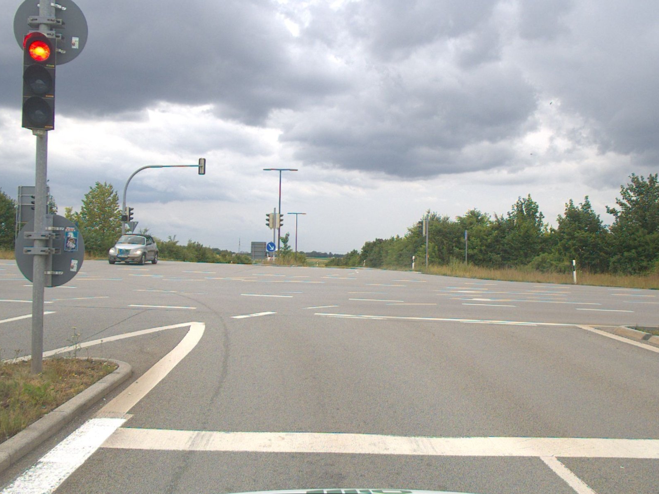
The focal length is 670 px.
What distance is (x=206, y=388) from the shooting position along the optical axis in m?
7.04

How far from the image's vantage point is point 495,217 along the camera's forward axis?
4909 centimetres

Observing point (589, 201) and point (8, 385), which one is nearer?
point (8, 385)

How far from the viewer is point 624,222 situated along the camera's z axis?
139 ft

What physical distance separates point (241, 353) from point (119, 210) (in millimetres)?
43319

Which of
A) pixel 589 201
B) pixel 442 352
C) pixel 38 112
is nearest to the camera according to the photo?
pixel 38 112

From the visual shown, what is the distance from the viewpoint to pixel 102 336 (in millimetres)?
10055

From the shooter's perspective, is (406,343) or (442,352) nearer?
(442,352)

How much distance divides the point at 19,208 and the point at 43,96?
114 feet

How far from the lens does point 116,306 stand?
45.9 ft

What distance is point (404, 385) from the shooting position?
24.1ft

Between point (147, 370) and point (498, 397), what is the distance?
13.0 ft

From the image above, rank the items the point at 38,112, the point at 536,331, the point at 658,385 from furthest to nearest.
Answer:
the point at 536,331 → the point at 658,385 → the point at 38,112

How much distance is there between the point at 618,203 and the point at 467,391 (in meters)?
41.4

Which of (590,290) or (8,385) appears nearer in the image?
(8,385)

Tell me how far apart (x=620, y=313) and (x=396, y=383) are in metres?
11.1

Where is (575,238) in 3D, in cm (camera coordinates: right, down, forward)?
(1629, -50, 4422)

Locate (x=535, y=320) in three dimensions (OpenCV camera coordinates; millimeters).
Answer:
(4432, 1496, 14352)

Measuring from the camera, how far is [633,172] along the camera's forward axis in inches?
1711

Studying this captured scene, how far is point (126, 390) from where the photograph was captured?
6.64m

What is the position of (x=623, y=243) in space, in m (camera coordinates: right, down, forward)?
(18.46, -0.19, 41.85)

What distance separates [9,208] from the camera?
4550 centimetres

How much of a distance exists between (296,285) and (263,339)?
12468 millimetres
